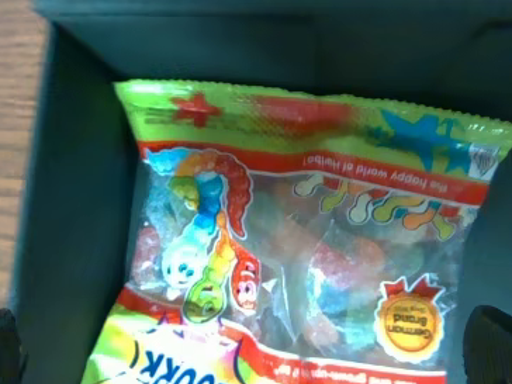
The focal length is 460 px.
**If the hand keeps moving straight where it points, how far until the fingertips are level with the gummy bag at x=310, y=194?
(1) 5.4 cm (2) 7.6 cm**
2

**For the next grasp on the gummy bag, shift left or shift right?
(1) left (2) right**
2

